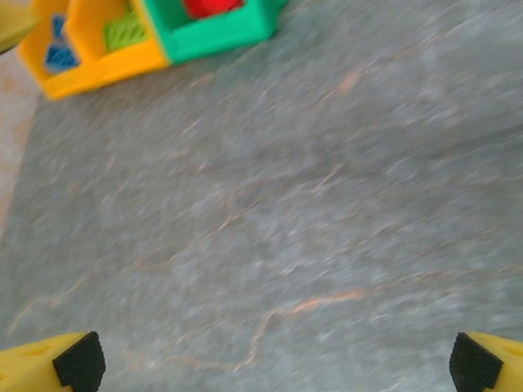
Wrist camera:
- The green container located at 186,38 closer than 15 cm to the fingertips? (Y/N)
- N
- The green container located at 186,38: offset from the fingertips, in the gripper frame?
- 8.5 cm left; 7.7 cm up; 31.3 cm forward
